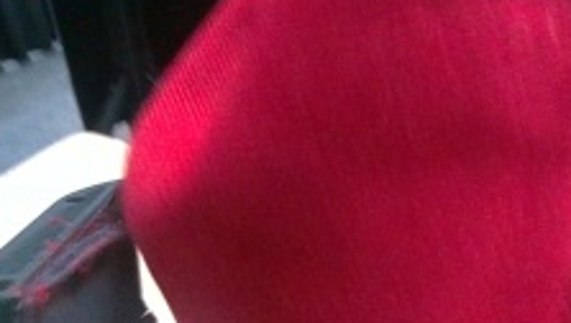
(1) The red cap at (400, 206): more than 2 inches from the lens or not?
A: No B: Yes
Solution: B
(2) Depth to pixel (439, 319), please.
A: 14 inches B: 7 inches C: 4 inches D: 29 inches
Solution: C
(3) Give me the depth of pixel (1, 206).
A: 86 inches B: 175 inches C: 42 inches D: 21 inches
Solution: D
(4) Give me the range from the camera to pixel (482, 152).
A: 33 inches B: 7 inches C: 16 inches D: 3 inches
Solution: D
(5) Distance from pixel (423, 306) to pixel (482, 152) in inches? Roughly is fine.
Solution: 1 inch
(6) At what distance from the camera does pixel (6, 26) appear?
A: 182 inches B: 47 inches C: 92 inches D: 360 inches
Solution: C
